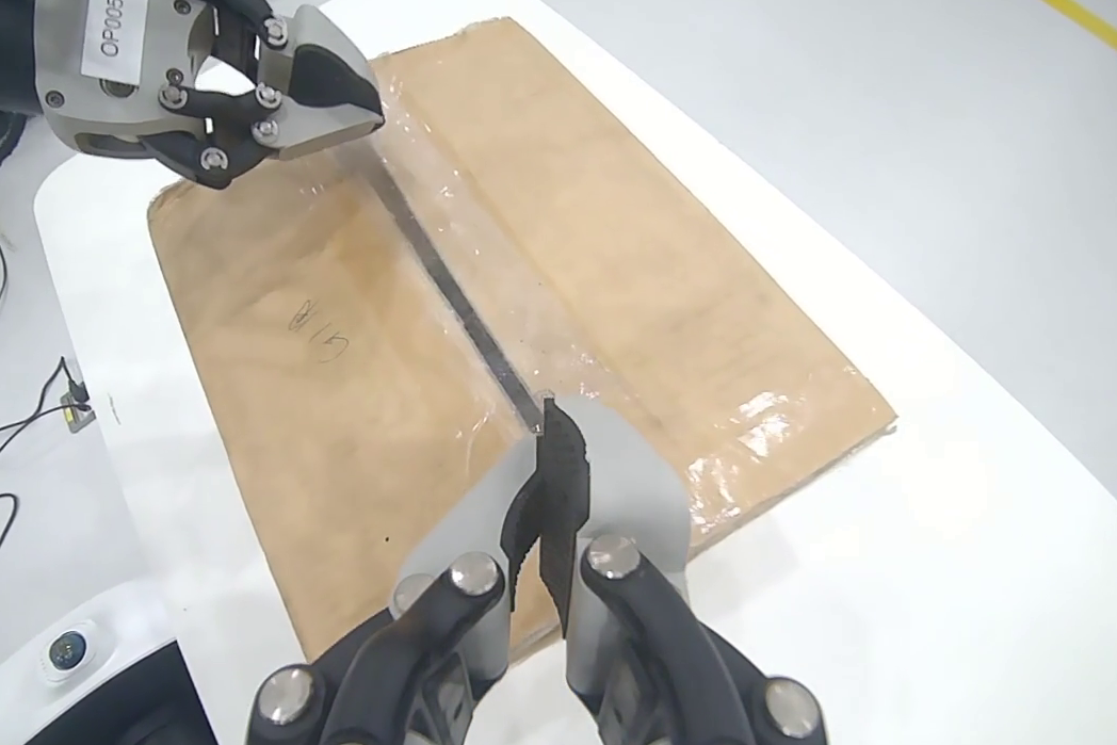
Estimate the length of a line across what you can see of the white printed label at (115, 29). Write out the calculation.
Real span ≈ 2.0 cm
Edges: (85, 26), (144, 33)
Span in the image = √((144 - 85)² + (33 - 26)²) = 59 px
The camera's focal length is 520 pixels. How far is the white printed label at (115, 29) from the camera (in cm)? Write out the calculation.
Distance = focal length · real span / span in the image = 520 · 2.0 / 59 = 17.6 cm
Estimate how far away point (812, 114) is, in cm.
124.4
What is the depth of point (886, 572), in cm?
33.0
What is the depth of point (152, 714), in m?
0.665
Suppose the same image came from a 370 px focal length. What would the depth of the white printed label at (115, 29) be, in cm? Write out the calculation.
Distance = focal length · real span / span in the image = 370 · 2.0 / 59 = 12.5 cm
